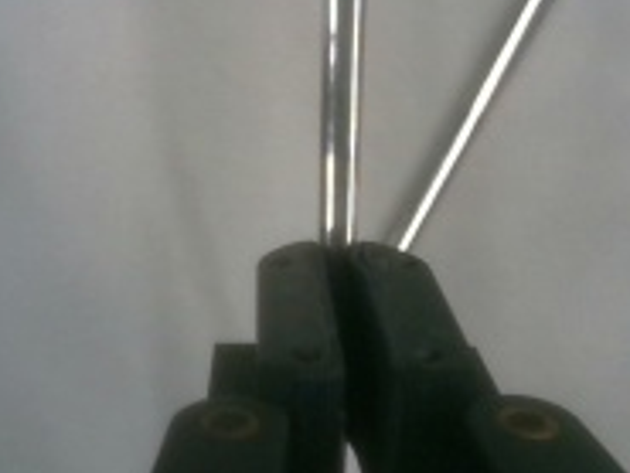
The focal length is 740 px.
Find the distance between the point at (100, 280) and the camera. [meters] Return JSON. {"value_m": 0.162}
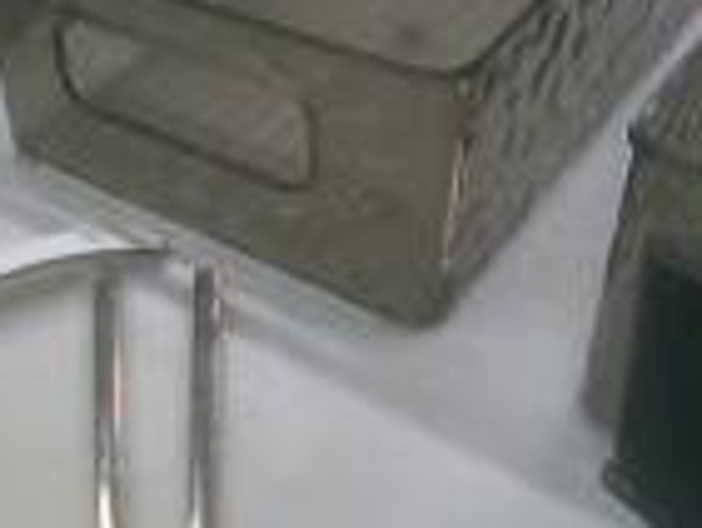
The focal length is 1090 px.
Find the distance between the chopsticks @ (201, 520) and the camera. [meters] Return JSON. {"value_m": 0.235}
